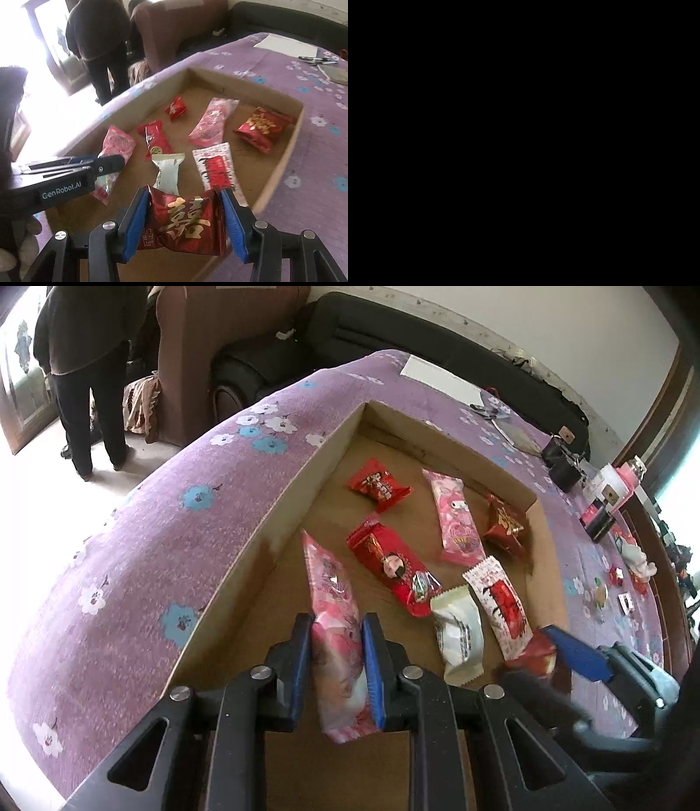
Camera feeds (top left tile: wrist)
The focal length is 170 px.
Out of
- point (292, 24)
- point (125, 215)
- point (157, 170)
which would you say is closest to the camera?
point (125, 215)

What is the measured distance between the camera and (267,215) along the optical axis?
0.434 ft

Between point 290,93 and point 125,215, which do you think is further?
point 290,93

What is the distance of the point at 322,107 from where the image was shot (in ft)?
0.672

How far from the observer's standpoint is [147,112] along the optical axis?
26.3 cm

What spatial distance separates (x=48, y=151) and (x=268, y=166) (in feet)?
6.954

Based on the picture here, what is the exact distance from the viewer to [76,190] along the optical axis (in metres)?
0.094

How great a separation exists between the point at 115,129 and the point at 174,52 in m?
1.293

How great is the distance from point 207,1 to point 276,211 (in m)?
1.696

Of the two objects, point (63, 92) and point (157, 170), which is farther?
point (63, 92)

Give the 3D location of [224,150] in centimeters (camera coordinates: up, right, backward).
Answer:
(-1.0, 5.1, -17.1)

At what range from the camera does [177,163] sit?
0.166 meters

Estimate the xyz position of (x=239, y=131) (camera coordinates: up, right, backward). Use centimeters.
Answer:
(1.1, 7.6, -18.7)

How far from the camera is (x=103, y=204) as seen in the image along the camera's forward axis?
171 millimetres

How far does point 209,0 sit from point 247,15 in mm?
372

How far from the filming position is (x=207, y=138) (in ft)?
0.625

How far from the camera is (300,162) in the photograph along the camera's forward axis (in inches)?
6.23

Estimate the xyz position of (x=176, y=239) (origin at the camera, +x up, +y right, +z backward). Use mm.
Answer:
(-62, 1, -96)

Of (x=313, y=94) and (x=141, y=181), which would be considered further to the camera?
(x=313, y=94)

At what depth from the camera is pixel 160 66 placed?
51.19 inches

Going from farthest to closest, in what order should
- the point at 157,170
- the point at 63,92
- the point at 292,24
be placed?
the point at 63,92 → the point at 292,24 → the point at 157,170

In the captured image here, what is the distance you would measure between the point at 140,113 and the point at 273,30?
4.751ft

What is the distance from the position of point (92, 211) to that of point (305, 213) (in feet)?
0.743
